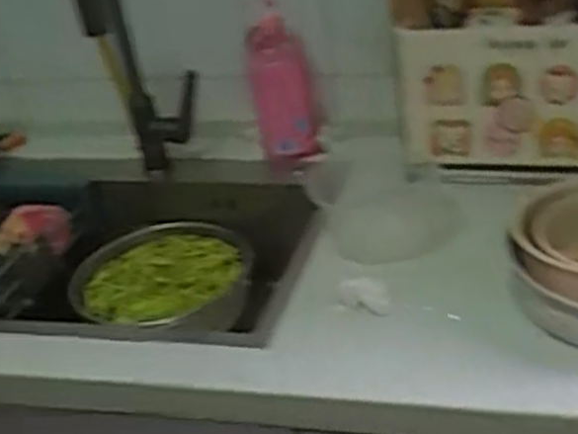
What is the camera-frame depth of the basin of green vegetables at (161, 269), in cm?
117.7
